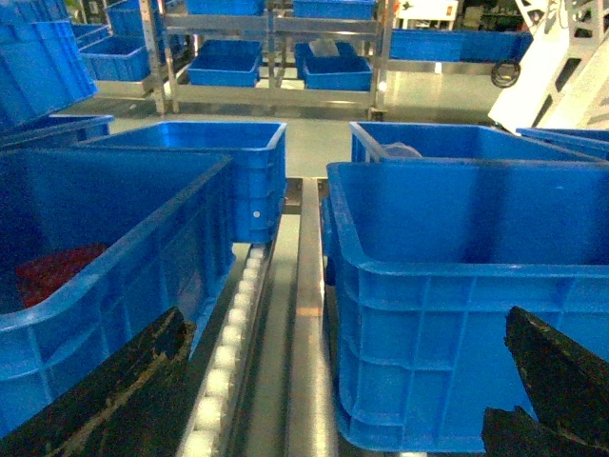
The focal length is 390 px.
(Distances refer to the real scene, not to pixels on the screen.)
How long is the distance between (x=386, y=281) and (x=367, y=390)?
9.5 cm

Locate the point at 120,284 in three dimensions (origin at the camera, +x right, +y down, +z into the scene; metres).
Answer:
(-0.125, 0.030, 0.246)

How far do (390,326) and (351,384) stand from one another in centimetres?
7.0

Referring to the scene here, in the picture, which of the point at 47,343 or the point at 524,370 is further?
the point at 47,343

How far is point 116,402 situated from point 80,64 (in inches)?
40.77

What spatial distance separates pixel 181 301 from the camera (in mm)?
384

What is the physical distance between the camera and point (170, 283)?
1.131 ft

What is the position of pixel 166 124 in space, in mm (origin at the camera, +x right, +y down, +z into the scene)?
(-370, -283, 959)

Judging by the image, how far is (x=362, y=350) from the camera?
10.37 inches

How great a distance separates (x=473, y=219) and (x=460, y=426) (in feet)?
1.12

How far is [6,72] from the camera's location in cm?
69.2

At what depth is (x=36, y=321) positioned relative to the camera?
6.82 inches

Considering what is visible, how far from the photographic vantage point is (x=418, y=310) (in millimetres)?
242

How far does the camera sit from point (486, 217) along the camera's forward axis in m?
0.56

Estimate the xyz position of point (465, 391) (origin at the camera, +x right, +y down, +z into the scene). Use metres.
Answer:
(0.109, 0.111, 0.274)

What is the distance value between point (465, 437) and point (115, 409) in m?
0.30

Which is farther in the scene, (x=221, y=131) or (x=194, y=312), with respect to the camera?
(x=221, y=131)

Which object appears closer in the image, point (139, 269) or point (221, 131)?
point (139, 269)

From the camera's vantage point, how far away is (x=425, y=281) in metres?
0.23

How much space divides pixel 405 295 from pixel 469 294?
0.04 metres

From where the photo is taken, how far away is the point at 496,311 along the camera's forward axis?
0.797 ft

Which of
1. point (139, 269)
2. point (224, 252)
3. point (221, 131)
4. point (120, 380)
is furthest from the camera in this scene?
point (221, 131)

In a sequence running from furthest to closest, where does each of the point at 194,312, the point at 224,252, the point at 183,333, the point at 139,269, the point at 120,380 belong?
the point at 224,252 → the point at 194,312 → the point at 139,269 → the point at 183,333 → the point at 120,380
